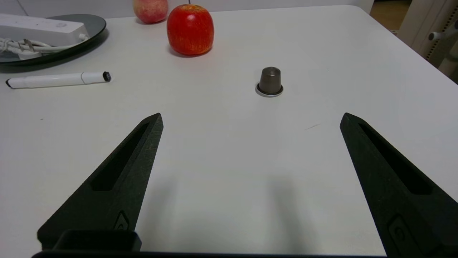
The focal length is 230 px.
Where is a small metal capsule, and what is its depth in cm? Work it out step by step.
Pixel: (270, 82)
Endpoints: (266, 96), (277, 68)
Size in the image = √((277 − 266)² + (96 − 68)²) = 30 px
Actual size ≈ 3.6 cm
Depth = focal length × actual size ÷ size in the image = 230 × 3.6 ÷ 30 = 27.6 cm
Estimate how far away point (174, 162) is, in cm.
22.0
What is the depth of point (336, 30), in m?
0.44
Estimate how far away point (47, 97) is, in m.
0.31
